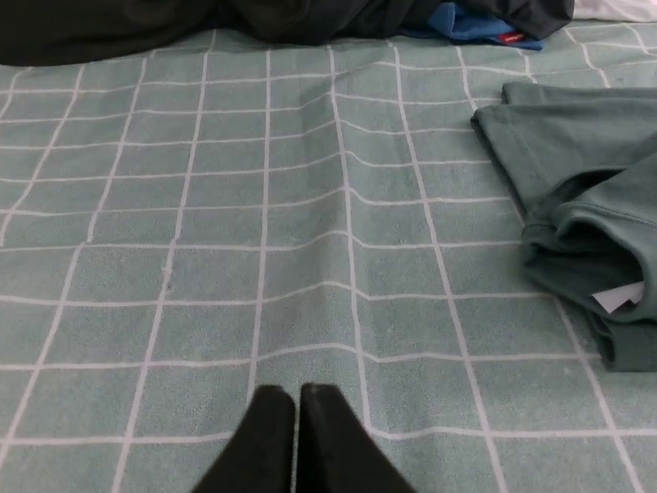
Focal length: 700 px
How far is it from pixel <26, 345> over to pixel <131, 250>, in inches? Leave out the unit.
3.0
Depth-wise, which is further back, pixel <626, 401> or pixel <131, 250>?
pixel <131, 250>
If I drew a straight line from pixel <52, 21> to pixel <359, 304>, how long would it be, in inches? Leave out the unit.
14.5
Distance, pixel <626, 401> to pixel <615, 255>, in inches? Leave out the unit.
2.6
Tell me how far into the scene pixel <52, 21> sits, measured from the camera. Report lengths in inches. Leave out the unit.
21.3
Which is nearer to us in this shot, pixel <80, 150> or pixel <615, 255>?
pixel <615, 255>
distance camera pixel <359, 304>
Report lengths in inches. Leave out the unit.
13.0
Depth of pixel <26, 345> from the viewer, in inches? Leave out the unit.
12.3
